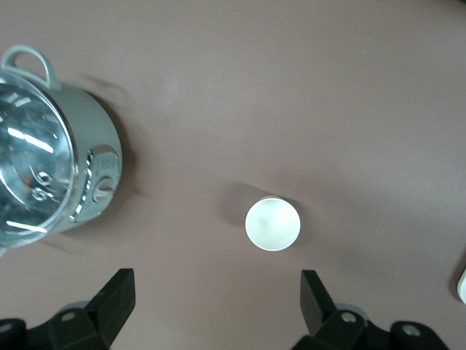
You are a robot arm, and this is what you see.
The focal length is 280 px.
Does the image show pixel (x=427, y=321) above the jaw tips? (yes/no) No
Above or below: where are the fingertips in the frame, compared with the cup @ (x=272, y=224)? Below
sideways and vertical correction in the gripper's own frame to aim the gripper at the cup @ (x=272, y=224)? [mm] 66 mm to the right and 29 mm down
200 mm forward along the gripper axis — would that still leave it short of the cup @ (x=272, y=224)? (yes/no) Yes
